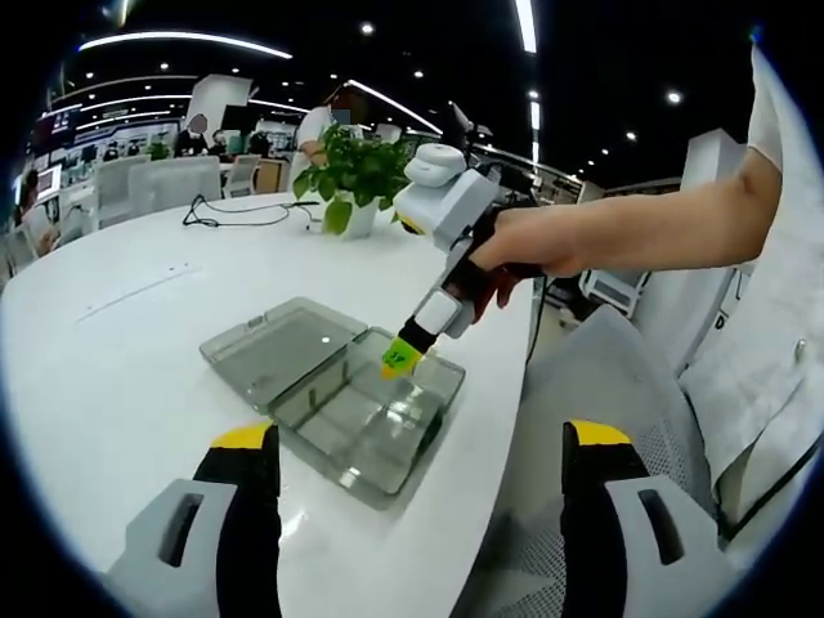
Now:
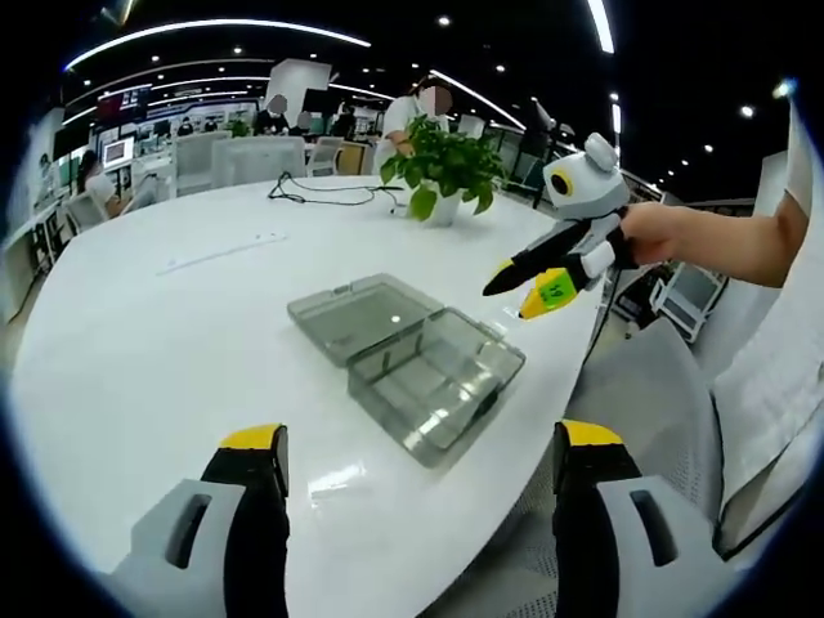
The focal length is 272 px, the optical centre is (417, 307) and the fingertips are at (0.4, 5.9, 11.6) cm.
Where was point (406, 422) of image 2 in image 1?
[342, 468]
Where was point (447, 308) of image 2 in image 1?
[370, 328]
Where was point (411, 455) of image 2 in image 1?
[358, 500]
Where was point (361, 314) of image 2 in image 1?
[280, 347]
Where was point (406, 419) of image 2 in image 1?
[341, 465]
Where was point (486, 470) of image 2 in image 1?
[445, 502]
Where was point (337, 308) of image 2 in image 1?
[255, 343]
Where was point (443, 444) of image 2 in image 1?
[392, 488]
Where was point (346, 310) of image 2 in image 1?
[265, 345]
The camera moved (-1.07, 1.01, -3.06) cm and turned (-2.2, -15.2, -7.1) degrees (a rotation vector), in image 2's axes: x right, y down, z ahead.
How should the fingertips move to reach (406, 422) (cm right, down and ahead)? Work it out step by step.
Same point in image 1: (342, 468)
Lens distortion: too large to triangulate
Depth by eye ≈ 19.3 cm
Right of the camera ≈ -0.9 cm
Down from the camera ≈ 8.8 cm
From the fingertips = (right, down, depth) - fingertips = (-0.9, 8.8, 19.3) - (0.4, 5.9, 11.6) = (-1.3, 2.9, 7.7) cm
Between the fingers? no
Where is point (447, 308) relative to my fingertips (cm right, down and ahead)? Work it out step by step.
Same point in image 1: (370, 328)
Lens distortion: small
Corrected for the turn = (370, 328) rotated by (2.2, 15.2, 7.1) degrees = (441, 316)
Parallax in y = 316 - 308 = 8 px, too small to triangulate
Depth by eye ≈ 33.4 cm
Right of the camera = (x - centre x) · depth / focal length = (447 - 417) · 33.4 / 272 = 3.7 cm
Down from the camera = (y - centre y) · depth / focal length = (308 - 307) · 33.4 / 272 = 0.1 cm
From the fingertips = (right, down, depth) - fingertips = (3.7, 0.1, 33.4) - (0.4, 5.9, 11.6) = (3.3, -5.8, 21.8) cm
Between the fingers? no
